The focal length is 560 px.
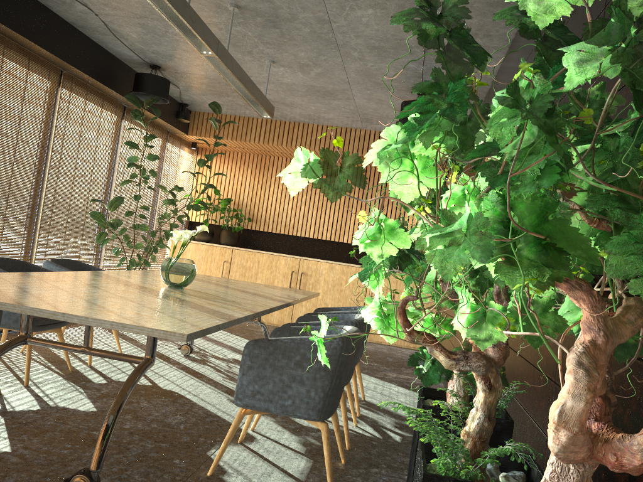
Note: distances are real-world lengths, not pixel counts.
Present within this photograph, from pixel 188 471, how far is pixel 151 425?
0.79m

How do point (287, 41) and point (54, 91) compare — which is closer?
point (287, 41)

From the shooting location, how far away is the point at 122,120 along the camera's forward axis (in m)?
7.97

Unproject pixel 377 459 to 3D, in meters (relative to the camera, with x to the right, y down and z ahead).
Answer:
(0.39, 1.54, 3.91)

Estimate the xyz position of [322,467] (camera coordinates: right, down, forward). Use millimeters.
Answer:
(6, 1474, 3626)

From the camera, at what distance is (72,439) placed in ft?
11.5

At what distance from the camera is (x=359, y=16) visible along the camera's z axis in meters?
4.90

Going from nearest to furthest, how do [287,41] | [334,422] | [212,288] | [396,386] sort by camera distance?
[334,422], [212,288], [287,41], [396,386]

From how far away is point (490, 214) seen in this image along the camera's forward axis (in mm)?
807

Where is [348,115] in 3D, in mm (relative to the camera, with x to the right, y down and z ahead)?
(410, -1891, 8365)

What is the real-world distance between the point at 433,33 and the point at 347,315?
3949 millimetres

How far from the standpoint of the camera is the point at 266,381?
321cm

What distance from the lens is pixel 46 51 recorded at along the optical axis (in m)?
5.84

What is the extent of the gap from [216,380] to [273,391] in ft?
7.89

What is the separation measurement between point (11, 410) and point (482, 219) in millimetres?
4123

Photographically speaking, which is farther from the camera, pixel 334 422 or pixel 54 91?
pixel 54 91

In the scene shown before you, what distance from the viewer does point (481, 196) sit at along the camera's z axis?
2.83ft

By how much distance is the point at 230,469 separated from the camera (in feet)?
11.1

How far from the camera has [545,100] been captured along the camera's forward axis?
69 cm

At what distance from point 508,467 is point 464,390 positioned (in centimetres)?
51

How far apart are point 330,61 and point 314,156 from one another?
5.54m

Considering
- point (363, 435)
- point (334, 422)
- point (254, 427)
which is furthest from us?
point (363, 435)

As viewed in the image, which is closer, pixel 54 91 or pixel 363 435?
pixel 363 435
